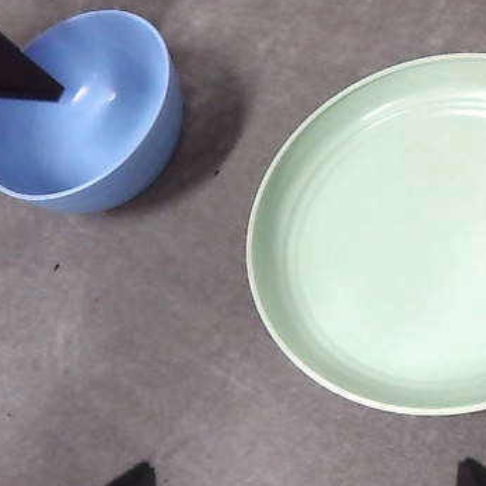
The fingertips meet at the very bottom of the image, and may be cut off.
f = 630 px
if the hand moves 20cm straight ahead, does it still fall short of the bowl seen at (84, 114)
Yes.
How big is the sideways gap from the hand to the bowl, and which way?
15.1cm left or so.
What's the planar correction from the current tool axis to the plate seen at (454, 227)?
Move 8.0cm right and 0.1cm up.
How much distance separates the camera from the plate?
The camera is 34.0cm from the plate.
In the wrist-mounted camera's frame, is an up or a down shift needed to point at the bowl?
Up, in the image.
